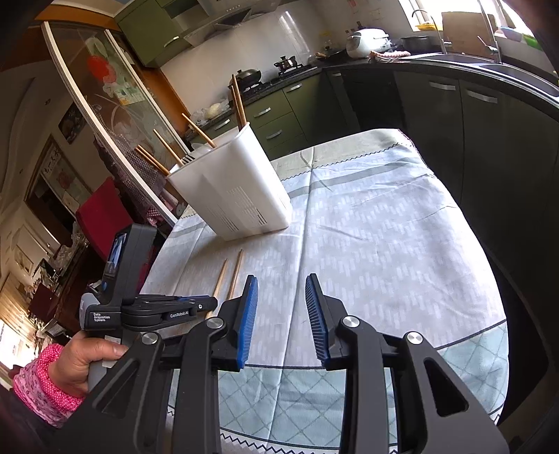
> Looking at this photo, would you say the point at 320,103 is nearer to the camera than the point at 395,114?
no
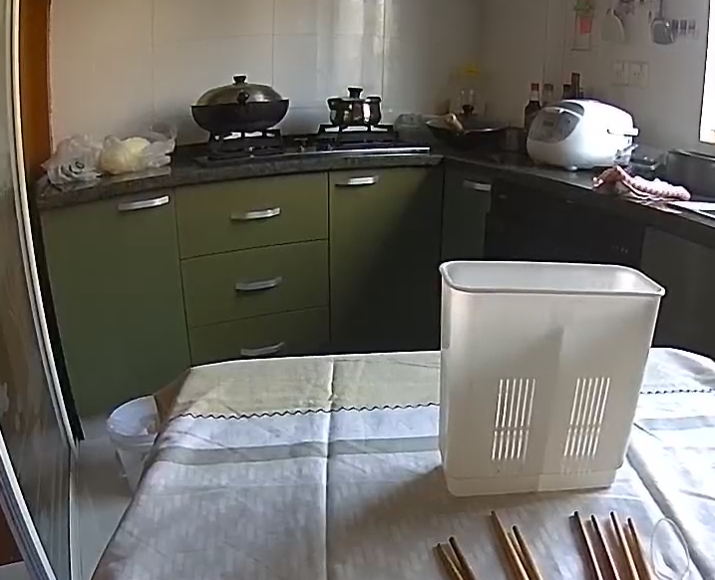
> Looking at this photo, would you say the point at 39,43 is nearer to the camera than the point at 259,574?
no
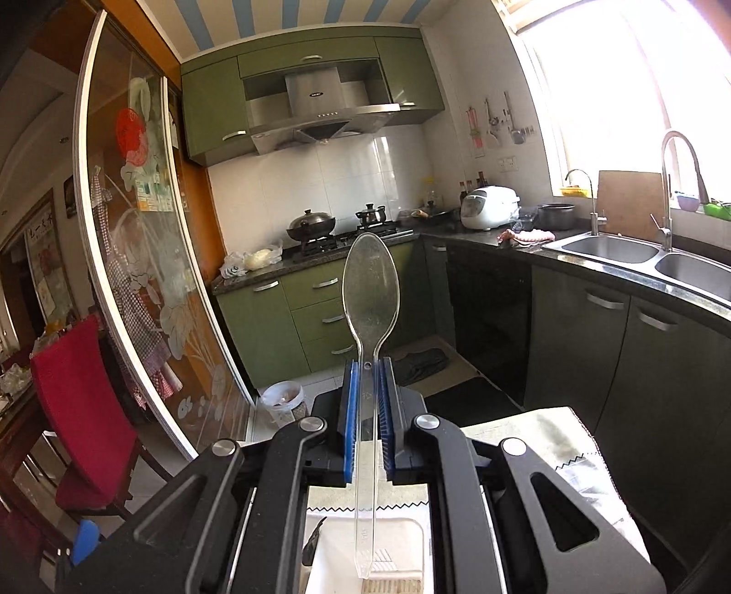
> Looking at this photo, would you say the point at 246,386 is nearer to the camera than the point at 154,201?
no
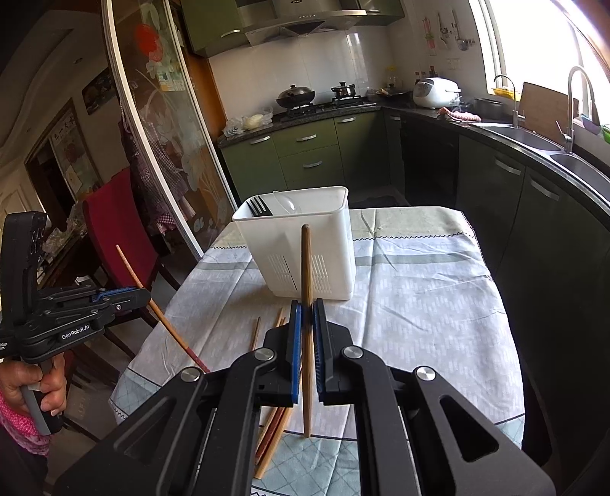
> Looking at this photo, would you say the point at 387,322 is nearer to the camera than the point at 178,179?
yes
